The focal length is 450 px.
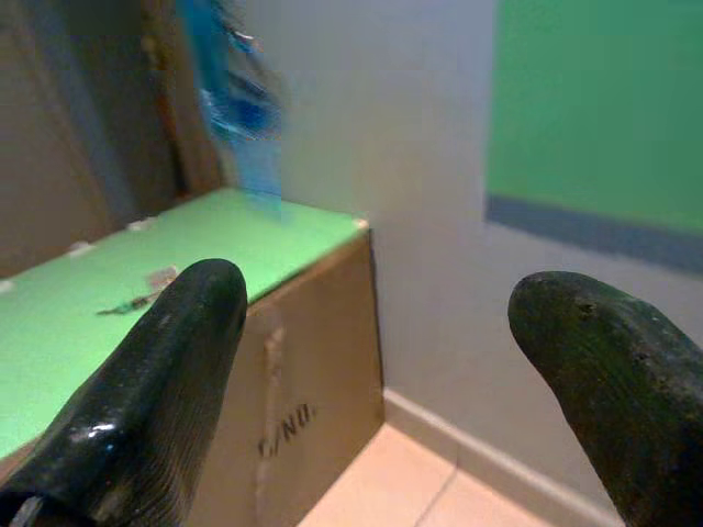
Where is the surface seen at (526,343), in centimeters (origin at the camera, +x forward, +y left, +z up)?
(9.6, -3.9, -1.9)

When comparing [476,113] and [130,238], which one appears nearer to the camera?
[476,113]

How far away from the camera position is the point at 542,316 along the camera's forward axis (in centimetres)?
8.9

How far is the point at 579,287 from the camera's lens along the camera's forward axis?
0.267 feet

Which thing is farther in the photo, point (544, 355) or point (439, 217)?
point (439, 217)

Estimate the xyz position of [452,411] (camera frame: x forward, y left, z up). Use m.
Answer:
(0.804, -0.188, -0.286)

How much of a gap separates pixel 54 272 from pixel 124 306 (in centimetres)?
27.3

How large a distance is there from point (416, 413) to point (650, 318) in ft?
2.847

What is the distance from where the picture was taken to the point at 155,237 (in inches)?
34.03

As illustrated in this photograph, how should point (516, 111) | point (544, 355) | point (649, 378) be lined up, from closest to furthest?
1. point (649, 378)
2. point (544, 355)
3. point (516, 111)

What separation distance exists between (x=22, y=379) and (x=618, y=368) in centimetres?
65.0

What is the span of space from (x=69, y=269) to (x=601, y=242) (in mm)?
849

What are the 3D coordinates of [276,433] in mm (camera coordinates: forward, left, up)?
(695, 113, -281)

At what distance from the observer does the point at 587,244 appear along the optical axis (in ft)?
1.558

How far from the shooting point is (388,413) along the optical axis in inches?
37.39

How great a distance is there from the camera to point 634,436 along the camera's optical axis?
0.215ft

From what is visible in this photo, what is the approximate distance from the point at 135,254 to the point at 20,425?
1.299 ft

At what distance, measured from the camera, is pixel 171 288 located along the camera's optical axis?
0.084 metres

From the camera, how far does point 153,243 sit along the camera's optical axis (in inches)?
33.32

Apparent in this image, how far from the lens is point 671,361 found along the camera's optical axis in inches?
2.45

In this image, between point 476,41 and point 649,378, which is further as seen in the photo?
point 476,41

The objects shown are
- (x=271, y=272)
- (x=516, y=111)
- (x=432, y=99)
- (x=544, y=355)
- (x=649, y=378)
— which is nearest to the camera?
(x=649, y=378)

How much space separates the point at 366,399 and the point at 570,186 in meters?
0.591
